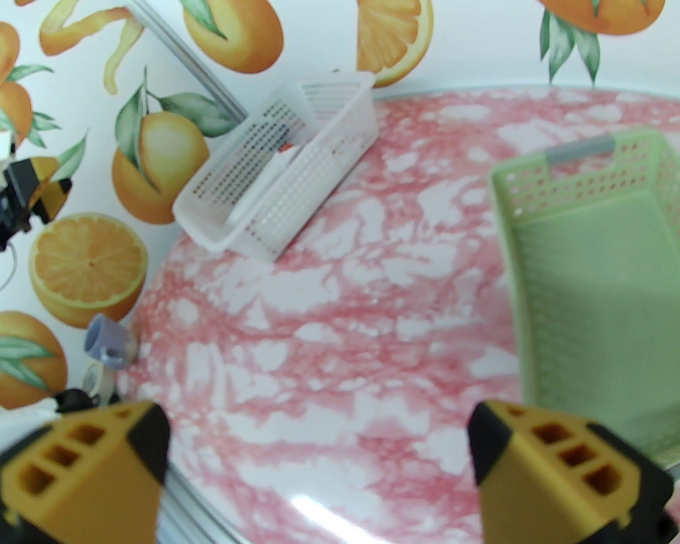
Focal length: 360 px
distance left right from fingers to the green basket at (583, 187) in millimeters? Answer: Right 260 mm.
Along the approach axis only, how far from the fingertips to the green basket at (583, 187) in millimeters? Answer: 213 mm.
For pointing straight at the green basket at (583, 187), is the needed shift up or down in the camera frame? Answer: Up.
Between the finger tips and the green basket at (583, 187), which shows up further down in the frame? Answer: The finger tips.
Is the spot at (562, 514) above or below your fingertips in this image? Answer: Below.
